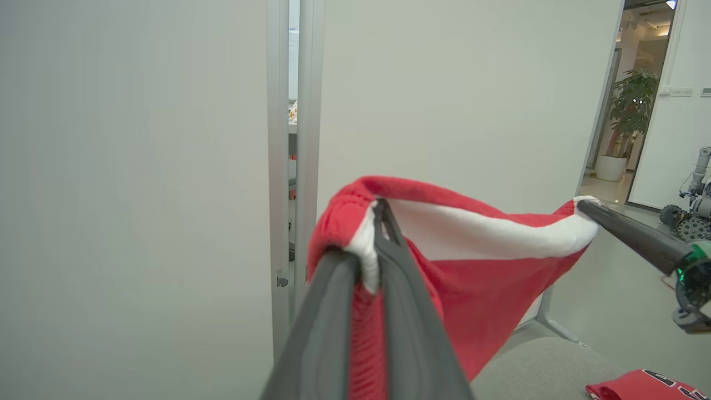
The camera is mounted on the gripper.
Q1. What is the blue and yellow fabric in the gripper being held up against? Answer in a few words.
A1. The fabric is red and white.

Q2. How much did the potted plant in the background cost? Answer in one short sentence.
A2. The photo can't show what the plant cost.

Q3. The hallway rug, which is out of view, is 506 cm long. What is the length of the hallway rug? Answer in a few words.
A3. 506 cm

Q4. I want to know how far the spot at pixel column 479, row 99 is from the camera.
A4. 589 mm.

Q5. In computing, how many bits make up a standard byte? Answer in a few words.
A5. Eight bits

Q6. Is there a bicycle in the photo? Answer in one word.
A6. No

